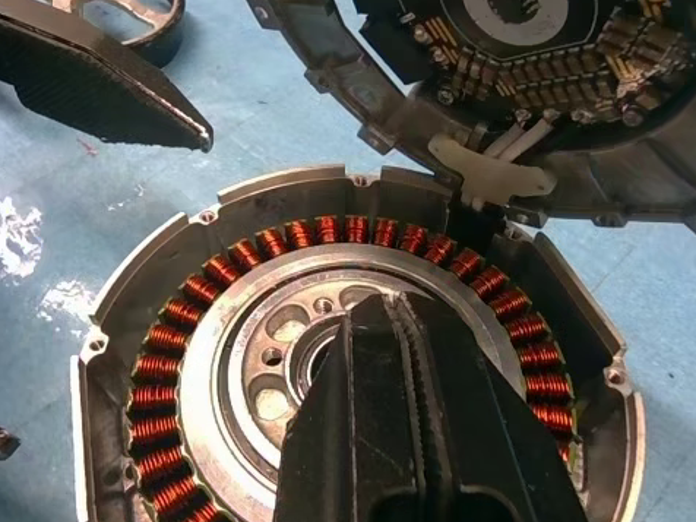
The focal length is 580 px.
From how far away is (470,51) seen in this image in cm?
9.6

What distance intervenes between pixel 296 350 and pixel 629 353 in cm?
8.6

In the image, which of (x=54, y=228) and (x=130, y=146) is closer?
(x=54, y=228)

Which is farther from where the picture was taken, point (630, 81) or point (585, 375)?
point (585, 375)

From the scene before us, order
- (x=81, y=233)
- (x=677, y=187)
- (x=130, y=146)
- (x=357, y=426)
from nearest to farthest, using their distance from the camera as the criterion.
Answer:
(x=357, y=426), (x=677, y=187), (x=81, y=233), (x=130, y=146)

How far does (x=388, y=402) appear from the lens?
69 millimetres

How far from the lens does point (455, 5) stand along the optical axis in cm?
9.0

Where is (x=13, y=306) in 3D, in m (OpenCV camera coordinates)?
(-0.085, 0.012, 0.142)

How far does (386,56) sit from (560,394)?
0.226 ft

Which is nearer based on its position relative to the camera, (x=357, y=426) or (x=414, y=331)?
(x=357, y=426)

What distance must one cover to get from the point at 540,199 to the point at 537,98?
0.92 inches

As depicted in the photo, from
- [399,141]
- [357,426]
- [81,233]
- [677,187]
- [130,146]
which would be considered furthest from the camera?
[130,146]

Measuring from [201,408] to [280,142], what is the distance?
10.6cm

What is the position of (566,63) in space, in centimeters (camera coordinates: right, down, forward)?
(3.3, -3.0, 8.7)

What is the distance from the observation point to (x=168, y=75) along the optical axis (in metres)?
0.204

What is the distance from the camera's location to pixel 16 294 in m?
0.144

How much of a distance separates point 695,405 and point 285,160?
0.127m

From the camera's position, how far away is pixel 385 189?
12.9 cm

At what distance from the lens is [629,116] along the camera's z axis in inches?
3.42

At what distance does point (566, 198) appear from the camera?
0.107m

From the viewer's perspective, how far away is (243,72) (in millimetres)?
206

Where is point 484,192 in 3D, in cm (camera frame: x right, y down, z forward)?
(2.8, -1.4, 11.7)
